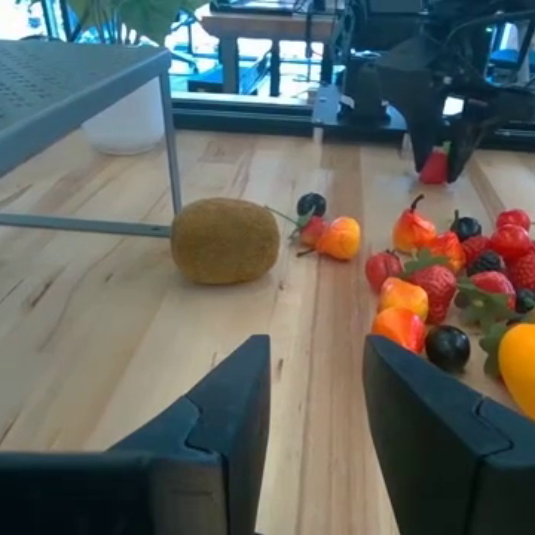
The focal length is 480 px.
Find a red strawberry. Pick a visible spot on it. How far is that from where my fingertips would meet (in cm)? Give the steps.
Where the fingertips would meet: at (326, 355), depth ~ 11.0 cm
Red strawberry: at (434, 280), depth ~ 29.2 cm
Forward = object depth - fingertip depth = 29.2 - 11.0 = 18.2 cm
Right of the fingertips ~ 8.3 cm
Down from the fingertips ~ -1.4 cm
Distance = sqrt(forward**2 + right**2 + down**2) = sqrt(18.2**2 + 8.3**2 + (-1.4)**2) = 20.1 cm
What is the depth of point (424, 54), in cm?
38.4
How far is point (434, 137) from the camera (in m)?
0.459
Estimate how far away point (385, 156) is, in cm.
54.0
